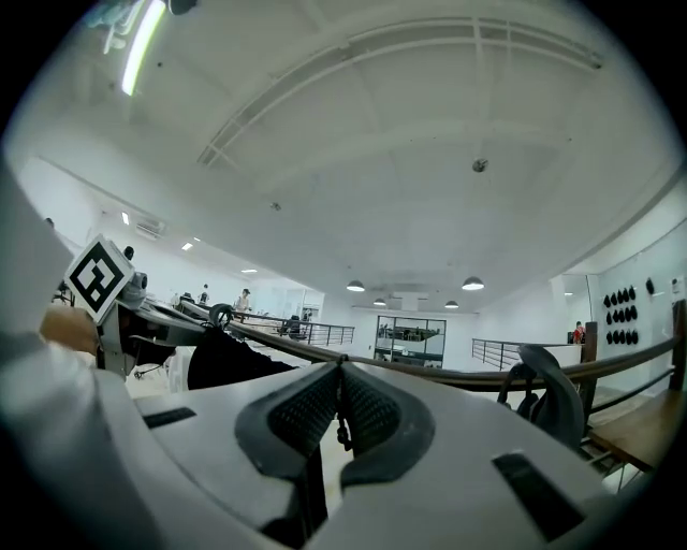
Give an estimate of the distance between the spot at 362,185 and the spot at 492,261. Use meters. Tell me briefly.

Somewhere around 3.90 m.

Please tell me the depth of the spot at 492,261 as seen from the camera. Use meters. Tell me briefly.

Looks like 3.42 m.

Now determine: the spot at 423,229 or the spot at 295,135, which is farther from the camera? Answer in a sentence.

My answer is the spot at 423,229.

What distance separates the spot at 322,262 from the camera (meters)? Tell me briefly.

Roughly 4.70 m.

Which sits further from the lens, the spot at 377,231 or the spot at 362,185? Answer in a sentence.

The spot at 377,231 is further away.

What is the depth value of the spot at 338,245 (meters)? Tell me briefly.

Estimated at 4.26 m.

